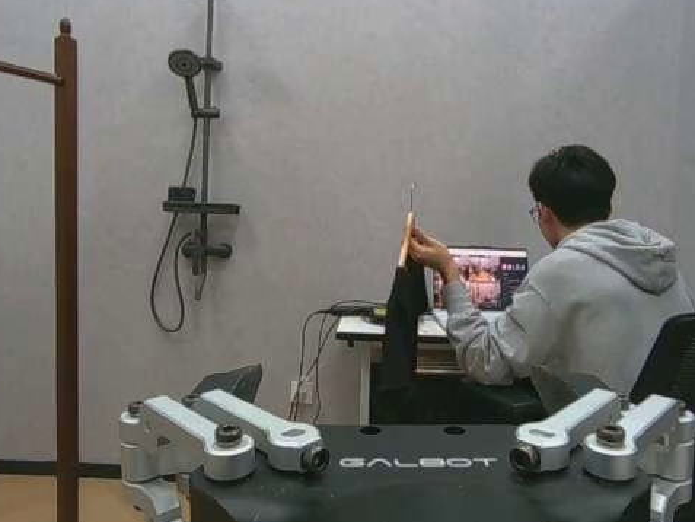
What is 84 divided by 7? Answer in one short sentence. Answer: 84 divided by 7 is 12.
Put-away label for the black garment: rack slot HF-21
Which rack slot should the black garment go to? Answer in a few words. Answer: Rack slot HF-21
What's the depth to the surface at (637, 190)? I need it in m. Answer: 2.15
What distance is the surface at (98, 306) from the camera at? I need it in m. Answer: 2.33
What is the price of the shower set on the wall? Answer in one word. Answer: Unknown
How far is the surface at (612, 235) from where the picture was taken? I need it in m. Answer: 1.20
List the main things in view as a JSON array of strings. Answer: ["person", "hoodie", "hanger", "black garment", "laptop", "desk", "chair", "cables", "shower set", "wooden post", "robot gripper"]
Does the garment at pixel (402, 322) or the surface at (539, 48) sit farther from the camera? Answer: surface at (539, 48)
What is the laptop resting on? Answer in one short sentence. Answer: The laptop is on a white desk.
